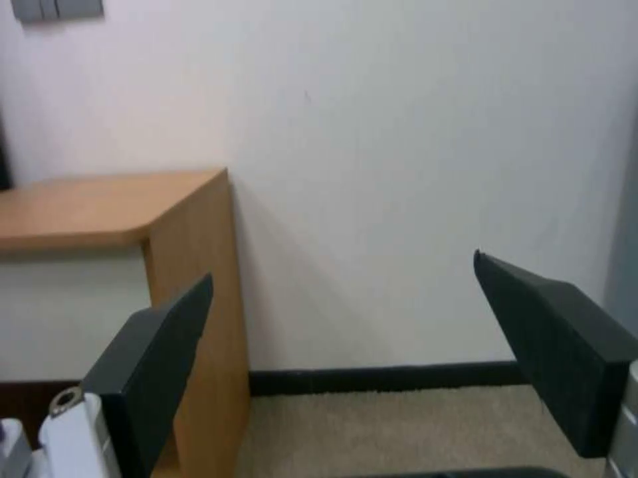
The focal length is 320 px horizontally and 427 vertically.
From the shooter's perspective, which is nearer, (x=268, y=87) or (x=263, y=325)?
(x=268, y=87)

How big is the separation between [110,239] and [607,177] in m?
0.920

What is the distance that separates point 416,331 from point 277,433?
37.6 cm

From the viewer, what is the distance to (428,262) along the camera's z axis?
74.4cm

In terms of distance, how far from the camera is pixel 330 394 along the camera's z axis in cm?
82.7

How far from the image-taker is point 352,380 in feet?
2.678

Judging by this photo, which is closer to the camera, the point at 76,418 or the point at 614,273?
the point at 76,418

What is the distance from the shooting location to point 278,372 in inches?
32.41

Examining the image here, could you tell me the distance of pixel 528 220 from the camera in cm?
71.6

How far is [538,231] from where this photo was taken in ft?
2.364

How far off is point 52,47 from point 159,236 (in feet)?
1.663

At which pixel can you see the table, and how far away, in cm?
[99, 206], 47.2 cm

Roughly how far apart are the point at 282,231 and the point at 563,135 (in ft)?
2.014

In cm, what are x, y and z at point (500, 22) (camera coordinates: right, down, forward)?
(35.1, -31.2, 62.7)

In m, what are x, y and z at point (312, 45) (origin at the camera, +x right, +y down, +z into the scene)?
(-0.017, -0.287, 0.646)

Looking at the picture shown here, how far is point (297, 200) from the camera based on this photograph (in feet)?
2.359

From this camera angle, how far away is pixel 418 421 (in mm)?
748

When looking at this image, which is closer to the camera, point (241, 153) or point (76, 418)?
point (76, 418)
